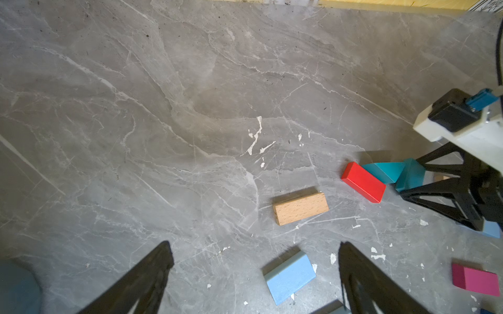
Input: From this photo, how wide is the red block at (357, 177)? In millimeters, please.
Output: 33 mm
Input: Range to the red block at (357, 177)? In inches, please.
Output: 10.3 in
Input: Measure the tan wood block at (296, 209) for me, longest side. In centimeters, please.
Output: 7.6 cm
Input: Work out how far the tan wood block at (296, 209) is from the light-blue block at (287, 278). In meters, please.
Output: 0.077 m
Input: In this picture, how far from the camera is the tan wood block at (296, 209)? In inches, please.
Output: 9.3 in
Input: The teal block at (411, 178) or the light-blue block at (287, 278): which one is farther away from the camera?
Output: the teal block
